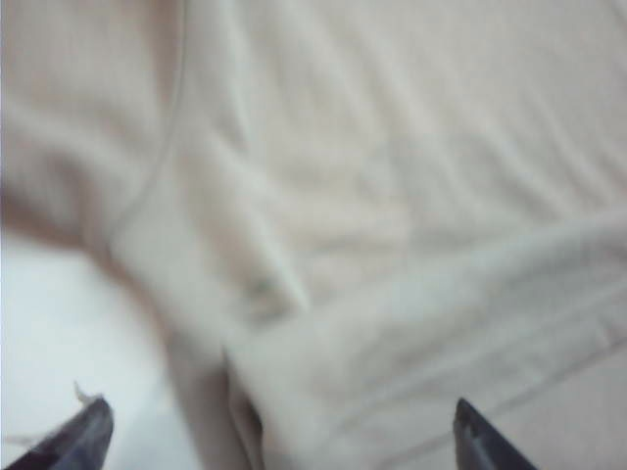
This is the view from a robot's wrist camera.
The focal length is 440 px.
In this image, is the surface at (506, 174) over 12 centimetres away from the camera? Yes
What distance is the surface at (168, 332) from the camera at? 14.9 centimetres
Are the camera and the surface at (87, 377) separated by more than 6 centimetres? Yes
I'd like the distance from the camera to the surface at (441, 146). 19.3 centimetres
The surface at (194, 288) — depth? 15.4 centimetres
If you measured straight from the surface at (346, 54) to the surface at (168, 332) with a ruler, what would you get? 12.8 centimetres
What's the z-distance of the surface at (128, 417) from the camera? 14.2 centimetres
